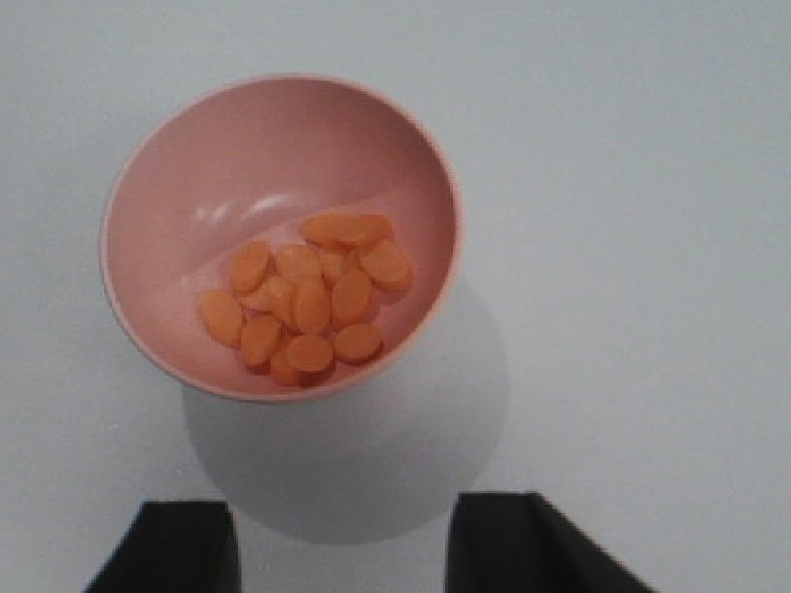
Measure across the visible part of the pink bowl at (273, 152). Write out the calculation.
Real size ~ 14.0 cm
Opposite edges: (100, 258), (460, 218)
Apparent size = sqrt((460 - 100)**2 + (258 - 218)**2) = 362 px
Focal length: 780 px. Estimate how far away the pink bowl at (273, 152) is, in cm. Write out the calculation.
Depth = focal length * real size / apparent size = 780 * 14.0 / 362 = 30.2 cm
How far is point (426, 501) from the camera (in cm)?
31.1
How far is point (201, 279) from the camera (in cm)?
34.8
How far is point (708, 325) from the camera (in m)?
0.32
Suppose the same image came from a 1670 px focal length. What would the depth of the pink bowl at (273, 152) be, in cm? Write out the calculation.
Depth = focal length * real size / apparent size = 1670 * 14.0 / 362 = 64.6 cm
